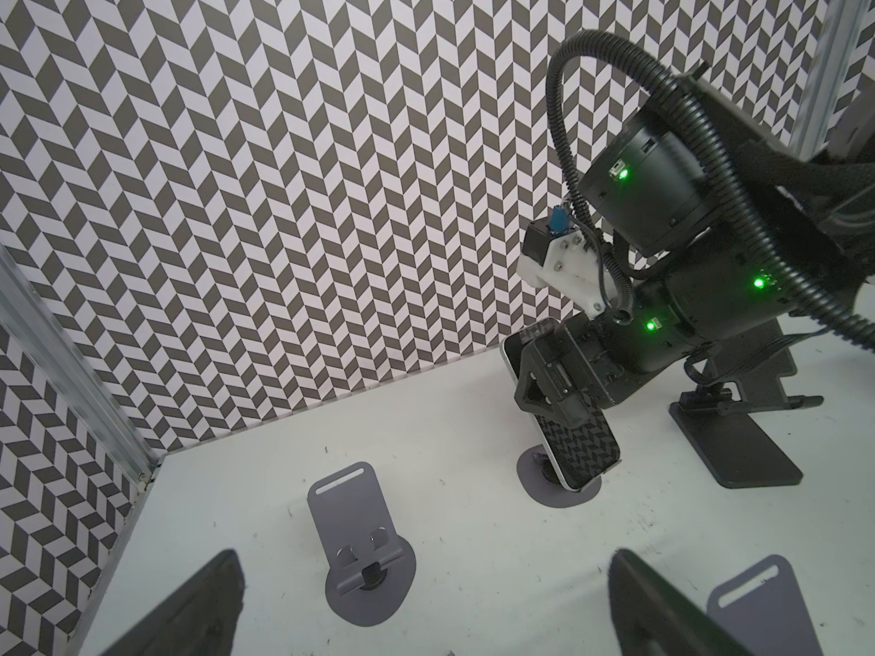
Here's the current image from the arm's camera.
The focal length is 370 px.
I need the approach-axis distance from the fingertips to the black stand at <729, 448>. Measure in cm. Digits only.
22.7

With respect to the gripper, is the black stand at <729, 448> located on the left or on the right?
right

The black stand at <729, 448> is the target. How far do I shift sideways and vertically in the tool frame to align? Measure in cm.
right: 32.0; down: 16.2

